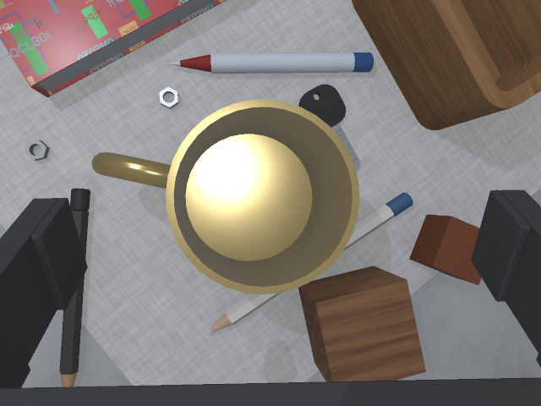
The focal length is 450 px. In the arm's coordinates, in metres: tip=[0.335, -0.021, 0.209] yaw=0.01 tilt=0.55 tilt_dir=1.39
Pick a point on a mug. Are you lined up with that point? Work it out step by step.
Mug: pixel (254, 194)
Where the gripper would land: (240, 211)
Offset right in the image ≈ 0.008 m
Offset up in the image ≈ 0.009 m
Image right, in the arm's axes = (cos(yaw), sin(yaw)) = (cos(0.01), sin(0.01)) = (1.000, 0.010)
Image up, in the arm's axes = (-sin(yaw), cos(yaw)) = (-0.010, 1.000)
Move = offset right × image right + offset up × image up = 0.008 × (1.000, 0.010) + 0.009 × (-0.010, 1.000) = (0.008, 0.009) m
New position = tip + move = (0.335, -0.021) + (0.008, 0.009) = (0.343, -0.012) m
Distance to move = √(0.008² + 0.009²) = 0.012 m
Lined up (within 0.02 m)? 0.012 < 0.02, so yes
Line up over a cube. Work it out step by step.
Cube: pixel (447, 247)
Where the gripper would land: (240, 211)
Offset right in the image ≈ 0.108 m
Offset up in the image ≈ -0.020 m
Image right, in the arm's axes = (cos(yaw), sin(yaw)) = (cos(0.01), sin(0.01)) = (1.000, 0.010)
Image up, in the arm's axes = (-sin(yaw), cos(yaw)) = (-0.010, 1.000)
Move = offset right × image right + offset up × image up = 0.108 × (1.000, 0.010) + (-0.020) × (-0.010, 1.000) = (0.108, -0.019) m
New position = tip + move = (0.335, -0.021) + (0.108, -0.019) = (0.443, -0.040) m
Distance to move = √(0.108² + (-0.019)²) = 0.110 m
Lined up before moving (within 0.02 m)? 0.110 ≥ 0.02, so no
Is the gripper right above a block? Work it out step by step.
Block: pixel (362, 326)
Where the gripper would land: (240, 211)
Offset right in the image ≈ 0.054 m
Offset up in the image ≈ -0.055 m
Image right, in the arm's axes = (cos(yaw), sin(yaw)) = (cos(0.01), sin(0.01)) = (1.000, 0.010)
Image up, in the arm's axes = (-sin(yaw), cos(yaw)) = (-0.010, 1.000)
Move = offset right × image right + offset up × image up = 0.054 × (1.000, 0.010) + (-0.055) × (-0.010, 1.000) = (0.055, -0.054) m
New position = tip + move = (0.335, -0.021) + (0.055, -0.054) = (0.390, -0.075) m
Distance to move = √(0.055² + (-0.054)²) = 0.077 m
Lined up (within 0.02 m)? 0.077 ≥ 0.02, so no
